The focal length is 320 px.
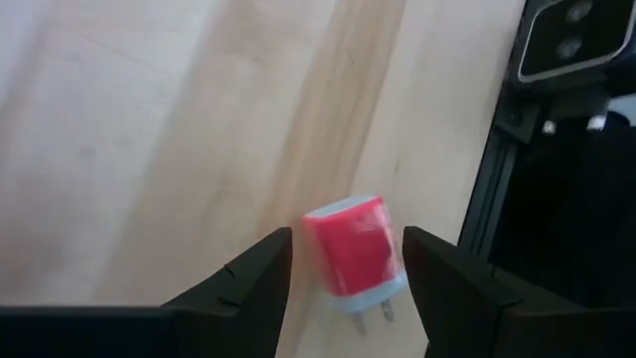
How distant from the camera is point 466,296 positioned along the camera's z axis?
69 mm

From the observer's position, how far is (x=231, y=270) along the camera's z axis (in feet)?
0.235

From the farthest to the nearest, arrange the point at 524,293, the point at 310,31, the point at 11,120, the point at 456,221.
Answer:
the point at 456,221 > the point at 310,31 > the point at 11,120 > the point at 524,293

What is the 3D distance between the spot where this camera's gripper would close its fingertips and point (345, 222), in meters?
0.006

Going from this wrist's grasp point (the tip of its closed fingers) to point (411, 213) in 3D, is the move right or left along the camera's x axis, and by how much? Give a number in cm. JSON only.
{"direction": "right", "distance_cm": 3.1}

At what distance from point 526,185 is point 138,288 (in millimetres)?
178

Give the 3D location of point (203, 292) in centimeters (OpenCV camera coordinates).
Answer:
(-2.3, 2.1, 6.2)

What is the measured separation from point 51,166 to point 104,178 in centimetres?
1.6

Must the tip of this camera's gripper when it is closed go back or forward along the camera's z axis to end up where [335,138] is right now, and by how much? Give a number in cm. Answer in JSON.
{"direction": "forward", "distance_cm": 2.5}

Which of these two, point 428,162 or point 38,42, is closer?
point 38,42

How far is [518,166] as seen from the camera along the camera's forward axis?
0.161 m

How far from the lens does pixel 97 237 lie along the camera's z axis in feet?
0.349

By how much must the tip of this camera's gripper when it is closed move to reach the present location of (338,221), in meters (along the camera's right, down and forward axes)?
(-0.004, -0.006, 0.001)

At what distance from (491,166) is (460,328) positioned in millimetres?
112

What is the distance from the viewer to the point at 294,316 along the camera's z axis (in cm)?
12.8

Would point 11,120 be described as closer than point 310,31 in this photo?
Yes

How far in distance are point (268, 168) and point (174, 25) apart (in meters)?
0.062

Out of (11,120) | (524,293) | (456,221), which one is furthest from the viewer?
(456,221)

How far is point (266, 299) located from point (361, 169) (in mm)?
79

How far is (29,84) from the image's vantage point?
101 mm

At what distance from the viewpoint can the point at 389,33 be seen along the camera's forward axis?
145mm

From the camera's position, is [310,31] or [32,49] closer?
[32,49]

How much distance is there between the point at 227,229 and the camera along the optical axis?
120mm

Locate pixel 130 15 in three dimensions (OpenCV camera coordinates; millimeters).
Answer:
(-66, -58, 111)

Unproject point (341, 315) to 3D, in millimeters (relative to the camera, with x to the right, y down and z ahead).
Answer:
(9, 56, 134)

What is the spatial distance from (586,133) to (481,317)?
0.402 ft

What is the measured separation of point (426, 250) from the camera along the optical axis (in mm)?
87
